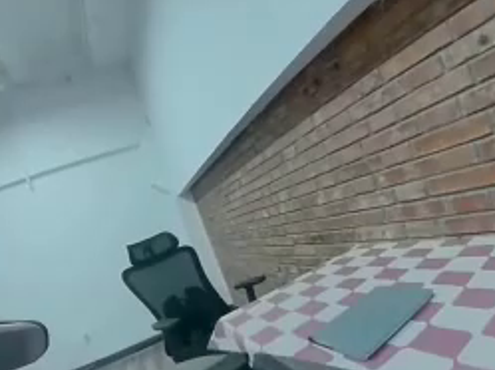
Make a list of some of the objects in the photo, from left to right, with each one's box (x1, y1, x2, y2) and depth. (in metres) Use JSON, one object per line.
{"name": "black office chair", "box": [121, 233, 264, 362], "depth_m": 1.807}
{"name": "gray flat folder", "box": [310, 284, 433, 362], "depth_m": 0.531}

